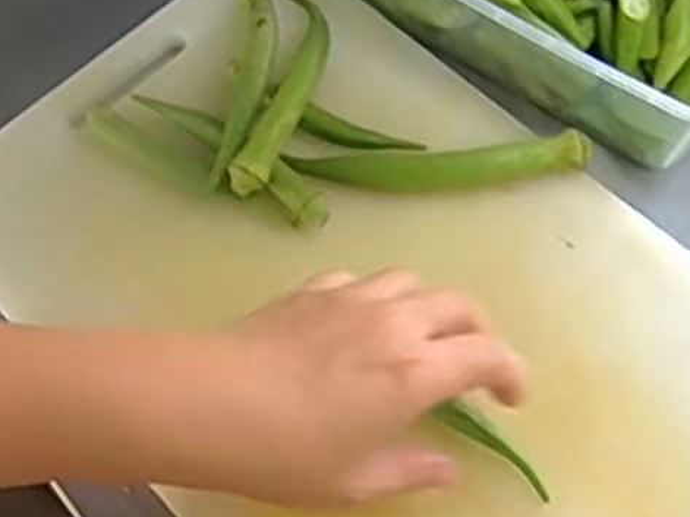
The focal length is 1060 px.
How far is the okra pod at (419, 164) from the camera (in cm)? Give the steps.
Opposite edges: (296, 172), (590, 149)
Actual size ≈ 13.9 cm
Size in the image = √((590 − 296)² + (172 − 149)²) = 295 px
Distance = focal length × actual size / size in the image = 1060 × 13.9 / 295 = 49.9 cm
